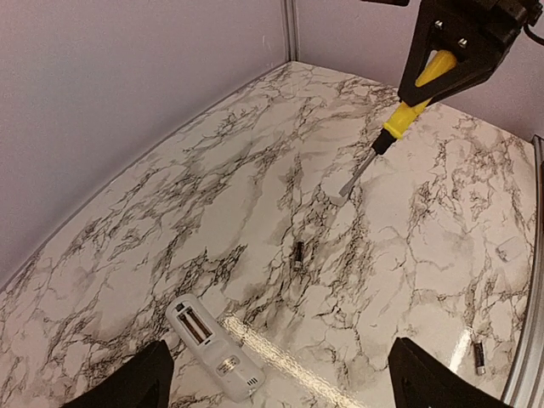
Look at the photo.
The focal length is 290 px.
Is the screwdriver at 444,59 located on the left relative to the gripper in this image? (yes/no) No.
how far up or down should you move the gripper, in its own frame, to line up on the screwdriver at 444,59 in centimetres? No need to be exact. 12cm up.
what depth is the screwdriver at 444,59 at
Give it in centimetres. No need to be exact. 16cm.
